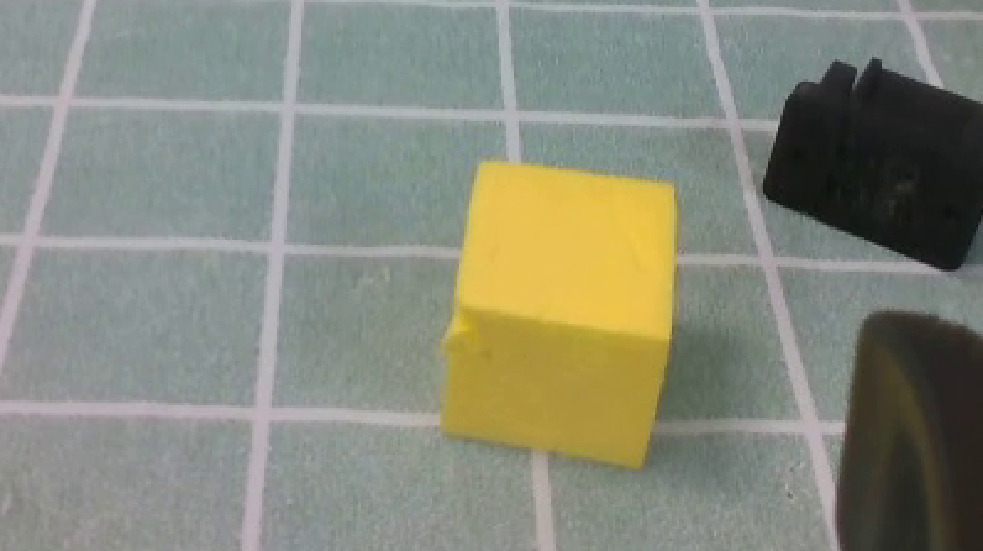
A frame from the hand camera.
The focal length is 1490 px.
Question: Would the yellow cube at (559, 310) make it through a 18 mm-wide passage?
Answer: No

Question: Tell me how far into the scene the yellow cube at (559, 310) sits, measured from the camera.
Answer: Approx. 23.8 cm

